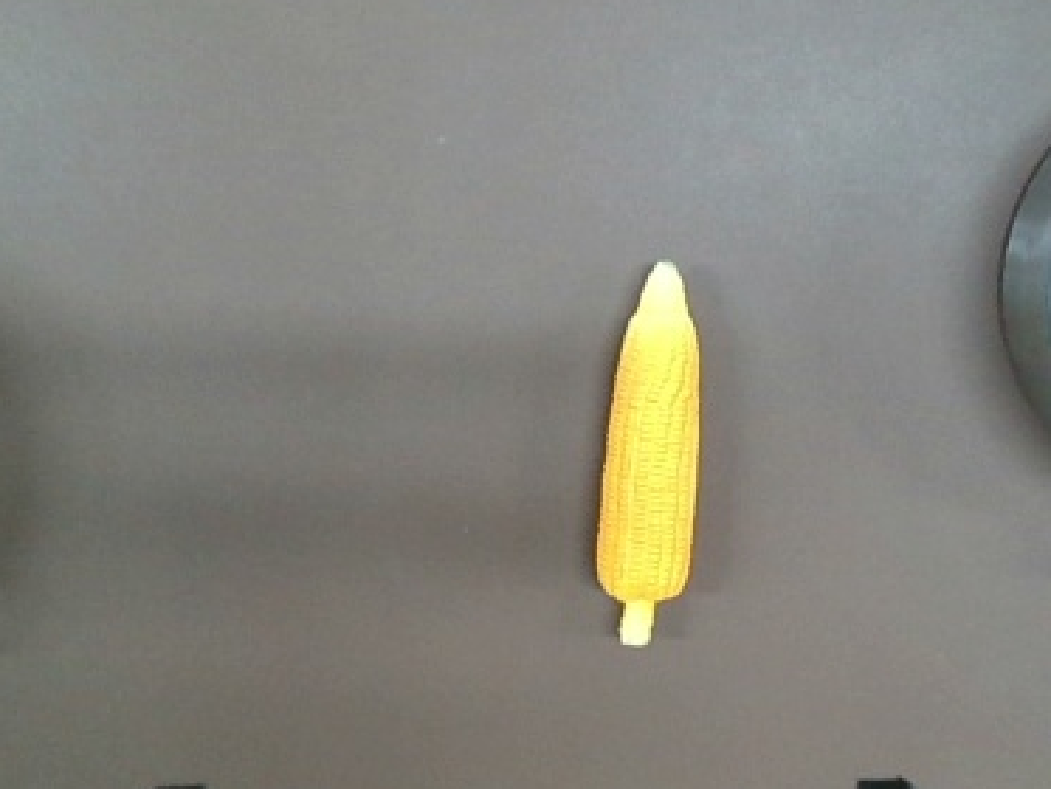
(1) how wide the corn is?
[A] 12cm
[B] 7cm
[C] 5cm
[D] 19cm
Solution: C
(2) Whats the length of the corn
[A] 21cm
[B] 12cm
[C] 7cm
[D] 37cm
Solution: A
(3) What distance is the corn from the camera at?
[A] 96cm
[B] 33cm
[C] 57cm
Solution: C
